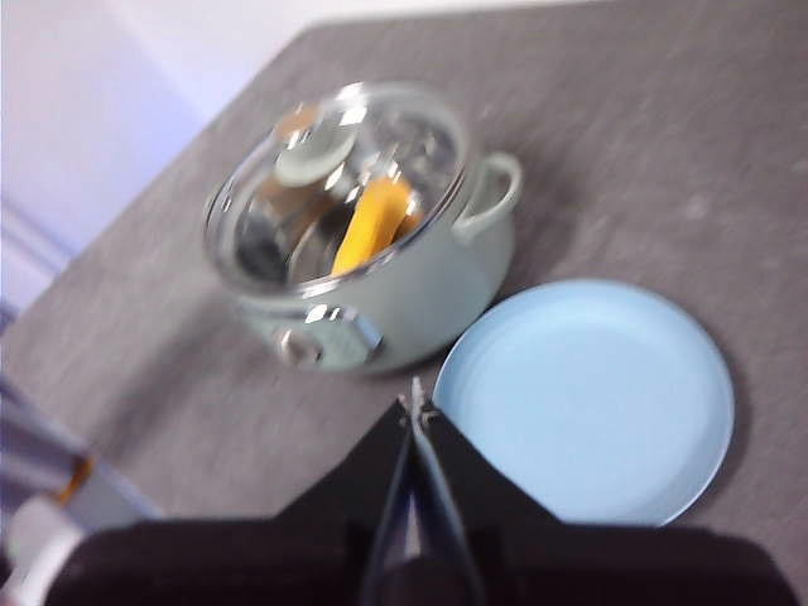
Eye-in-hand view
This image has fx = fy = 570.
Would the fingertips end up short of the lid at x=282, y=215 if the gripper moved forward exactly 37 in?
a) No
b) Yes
a) No
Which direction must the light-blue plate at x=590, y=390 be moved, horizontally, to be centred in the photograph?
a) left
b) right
a) left
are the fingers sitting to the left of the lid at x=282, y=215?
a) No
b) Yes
a) No
